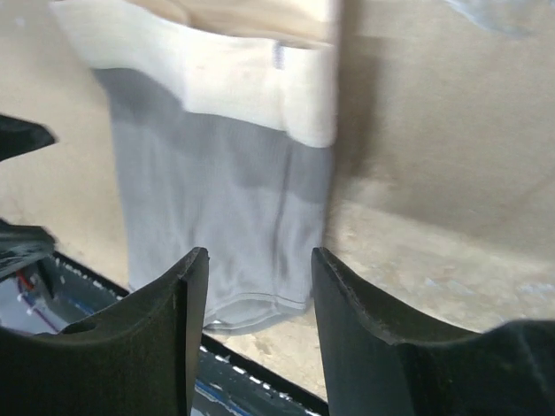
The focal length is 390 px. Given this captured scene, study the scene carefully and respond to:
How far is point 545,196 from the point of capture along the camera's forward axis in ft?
0.420

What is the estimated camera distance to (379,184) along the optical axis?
0.160 metres

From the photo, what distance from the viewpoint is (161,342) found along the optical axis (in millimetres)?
80

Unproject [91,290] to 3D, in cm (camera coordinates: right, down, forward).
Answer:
(-20.1, 8.9, 40.4)

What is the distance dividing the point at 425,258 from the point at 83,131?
9.26 inches

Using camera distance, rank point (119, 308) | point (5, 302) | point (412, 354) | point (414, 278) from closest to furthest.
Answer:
1. point (412, 354)
2. point (119, 308)
3. point (414, 278)
4. point (5, 302)

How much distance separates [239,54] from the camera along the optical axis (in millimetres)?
135

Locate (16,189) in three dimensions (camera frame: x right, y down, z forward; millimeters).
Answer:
(-278, -19, 397)

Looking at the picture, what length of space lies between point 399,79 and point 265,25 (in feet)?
0.189

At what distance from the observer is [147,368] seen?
71 millimetres

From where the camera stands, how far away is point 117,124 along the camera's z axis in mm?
231

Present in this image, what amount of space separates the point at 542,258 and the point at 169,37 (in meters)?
0.160

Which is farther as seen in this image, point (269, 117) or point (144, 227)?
point (144, 227)

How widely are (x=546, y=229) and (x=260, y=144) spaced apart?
0.114m

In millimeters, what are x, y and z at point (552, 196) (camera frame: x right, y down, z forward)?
(90, -4, 127)

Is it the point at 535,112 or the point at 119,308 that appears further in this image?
the point at 535,112

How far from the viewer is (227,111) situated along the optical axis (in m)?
0.151

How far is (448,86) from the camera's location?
5.05 inches

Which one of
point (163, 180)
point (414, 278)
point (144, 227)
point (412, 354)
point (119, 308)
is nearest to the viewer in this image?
point (412, 354)

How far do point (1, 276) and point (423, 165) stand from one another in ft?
0.594

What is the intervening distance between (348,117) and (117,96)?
0.452 feet

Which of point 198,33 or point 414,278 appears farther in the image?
point 414,278

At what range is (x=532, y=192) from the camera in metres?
0.130
